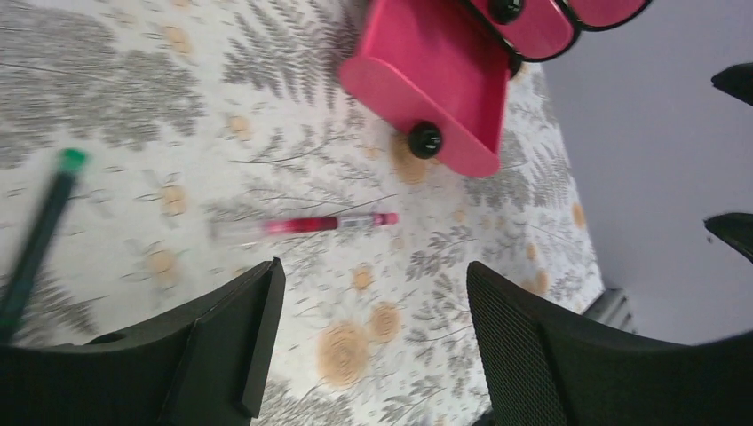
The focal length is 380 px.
If a perception system reported the green pen @ column 71, row 159's side relative to the gripper in the camera view without error, which side would it report, left or right?

Left

Suppose a toss meant for the pink pen @ column 241, row 232 hit the green pen @ column 71, row 159 instead. Did it go wide to the right or left of the target, as seen by the camera?

Left

Reading the image line by line, starting at the top like a page of text, which of the pink pen @ column 241, row 232 or the green pen @ column 71, row 159 comes earlier?

The green pen

Measuring distance in pixels from the image's bottom edge, which of the green pen @ column 71, row 159 or the pink pen @ column 241, row 232 is farther?

The green pen

If you cut the photo in half but wanted to keep the pink pen @ column 241, row 232, which half would you keep, right or left?

Left

